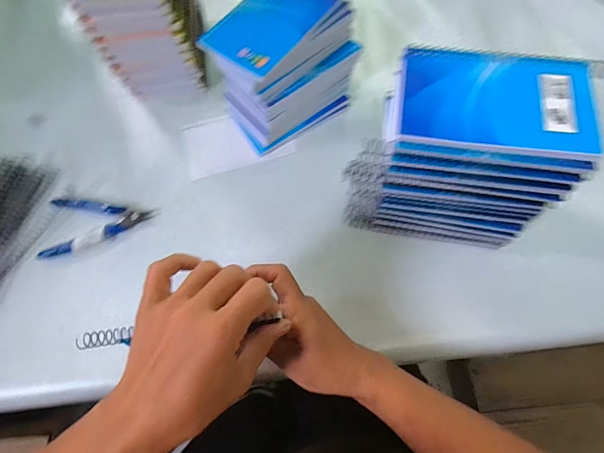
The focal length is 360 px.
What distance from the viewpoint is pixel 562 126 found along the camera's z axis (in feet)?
0.820

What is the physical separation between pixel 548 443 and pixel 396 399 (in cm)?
89.7

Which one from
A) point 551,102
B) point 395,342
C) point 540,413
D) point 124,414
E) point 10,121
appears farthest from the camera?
point 540,413

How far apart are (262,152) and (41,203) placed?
264 millimetres

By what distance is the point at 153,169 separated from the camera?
0.432 meters

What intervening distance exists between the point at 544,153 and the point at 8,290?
0.510 metres

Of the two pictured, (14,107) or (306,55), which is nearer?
(306,55)

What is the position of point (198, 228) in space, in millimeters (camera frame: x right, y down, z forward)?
(-117, 3, 403)

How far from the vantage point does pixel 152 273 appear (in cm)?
23.7

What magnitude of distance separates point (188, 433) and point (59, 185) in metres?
0.351

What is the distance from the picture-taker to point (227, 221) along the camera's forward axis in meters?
0.404

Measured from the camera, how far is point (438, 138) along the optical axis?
254 mm

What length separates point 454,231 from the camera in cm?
36.0

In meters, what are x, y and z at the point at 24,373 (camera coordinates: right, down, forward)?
(-0.284, 0.150, 0.359)

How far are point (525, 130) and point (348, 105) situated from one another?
23.8 cm

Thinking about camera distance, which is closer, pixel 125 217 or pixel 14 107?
pixel 125 217

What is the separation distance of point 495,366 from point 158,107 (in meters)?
0.955

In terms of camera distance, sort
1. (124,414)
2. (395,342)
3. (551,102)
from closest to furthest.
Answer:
(124,414), (551,102), (395,342)

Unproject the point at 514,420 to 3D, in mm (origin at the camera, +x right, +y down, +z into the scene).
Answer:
(518, 474, 901)

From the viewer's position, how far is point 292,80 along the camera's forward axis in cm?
37.2

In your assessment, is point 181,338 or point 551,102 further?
point 551,102

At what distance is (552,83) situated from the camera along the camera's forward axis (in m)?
0.263

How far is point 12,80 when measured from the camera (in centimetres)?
48.2
